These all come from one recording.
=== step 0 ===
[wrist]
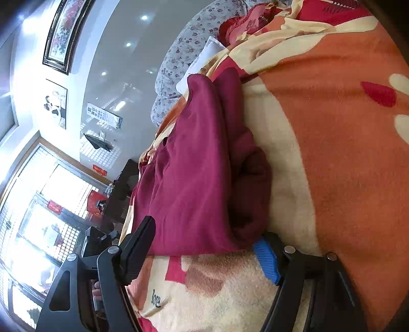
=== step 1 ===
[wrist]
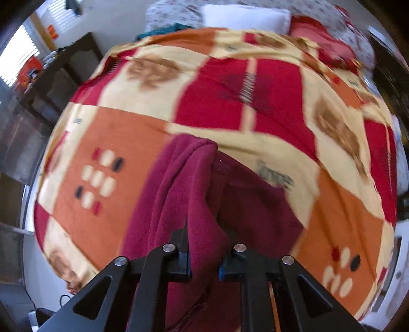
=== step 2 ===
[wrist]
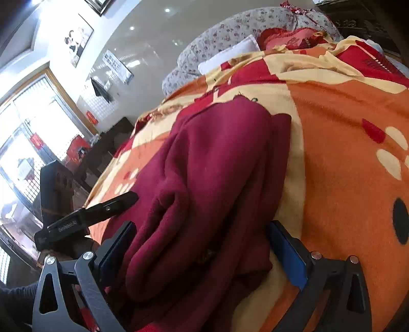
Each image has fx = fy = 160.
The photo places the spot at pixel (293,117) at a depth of 147 millimetres.
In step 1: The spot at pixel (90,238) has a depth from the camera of 233 millimetres.
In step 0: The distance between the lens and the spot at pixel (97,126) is 1593 millimetres.
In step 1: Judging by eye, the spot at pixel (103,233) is 233 millimetres from the camera.
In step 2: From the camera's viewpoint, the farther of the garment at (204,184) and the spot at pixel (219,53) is the spot at pixel (219,53).
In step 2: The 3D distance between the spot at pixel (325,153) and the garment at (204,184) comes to 109 millimetres.
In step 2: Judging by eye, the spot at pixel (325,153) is 104 millimetres from the camera.
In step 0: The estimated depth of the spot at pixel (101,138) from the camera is 1755 millimetres.
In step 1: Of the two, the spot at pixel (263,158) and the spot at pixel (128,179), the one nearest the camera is the spot at pixel (263,158).
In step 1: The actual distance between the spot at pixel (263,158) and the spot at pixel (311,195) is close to 92 millimetres.
